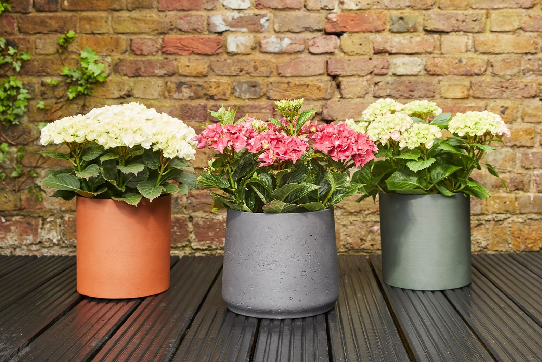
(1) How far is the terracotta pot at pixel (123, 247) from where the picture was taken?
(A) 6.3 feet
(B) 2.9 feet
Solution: A
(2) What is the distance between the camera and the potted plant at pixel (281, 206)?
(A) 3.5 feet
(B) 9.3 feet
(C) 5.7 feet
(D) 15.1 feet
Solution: C
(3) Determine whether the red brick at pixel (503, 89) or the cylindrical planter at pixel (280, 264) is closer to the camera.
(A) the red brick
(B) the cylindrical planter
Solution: B
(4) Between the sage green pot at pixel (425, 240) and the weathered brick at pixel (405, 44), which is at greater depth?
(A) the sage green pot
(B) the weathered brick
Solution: B
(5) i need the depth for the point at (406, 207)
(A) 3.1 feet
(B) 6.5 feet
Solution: B
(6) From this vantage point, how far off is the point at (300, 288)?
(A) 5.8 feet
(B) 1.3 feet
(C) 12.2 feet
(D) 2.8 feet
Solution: A
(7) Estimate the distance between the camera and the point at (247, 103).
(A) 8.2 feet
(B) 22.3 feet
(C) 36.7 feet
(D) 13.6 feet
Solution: A
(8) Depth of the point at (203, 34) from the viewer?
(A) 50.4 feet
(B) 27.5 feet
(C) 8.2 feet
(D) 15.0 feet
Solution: C
